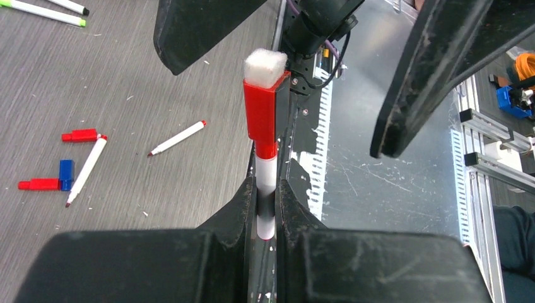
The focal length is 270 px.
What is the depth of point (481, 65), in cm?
7.4
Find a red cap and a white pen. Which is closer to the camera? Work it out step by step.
Red cap: pixel (81, 135), depth ≈ 30.7 cm
White pen: pixel (197, 126), depth ≈ 37.2 cm
Depths: 30.7 < 37.2
Closer to the camera: red cap
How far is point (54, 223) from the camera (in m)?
0.285
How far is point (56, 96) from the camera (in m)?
0.317
